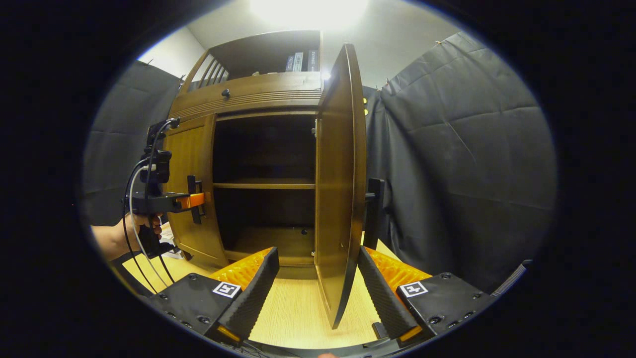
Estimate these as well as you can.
> From where this photo was taken, how far away is the spot at pixel (196, 214), in inches? Use a full sentence.
Measured from the camera, the spot at pixel (196, 214) is 10.9 in away.
> From where this photo was taken, how far away is the spot at pixel (390, 203), in inches? Use a full sentence.
Measured from the camera, the spot at pixel (390, 203) is 40.1 in away.
> From where this photo was taken, how far away is the spot at pixel (184, 185), in inches? Use a full sentence.
Measured from the camera, the spot at pixel (184, 185) is 12.8 in away.
> From where this photo was taken, how far away is the spot at pixel (292, 264), in inches? Use a full sentence.
Measured from the camera, the spot at pixel (292, 264) is 17.3 in away.
> From where this photo was taken, how far away is the spot at pixel (346, 126), in inches? Use a full sentence.
Measured from the camera, the spot at pixel (346, 126) is 5.6 in away.
> From where this photo was taken, how far away is the spot at pixel (264, 106), in inches? Use a full sentence.
Measured from the camera, the spot at pixel (264, 106) is 13.9 in away.
> Find the distance between the spot at pixel (190, 151) and the camera. (in inches) Use a full sentence.
As far as I can tell, the spot at pixel (190, 151) is 12.3 in from the camera.
> Distance between the spot at pixel (264, 106) and the spot at pixel (196, 214) please
(in inches) Use a full sentence.
A string stretched from the spot at pixel (264, 106) to the spot at pixel (196, 214) would measure 13.5 in.
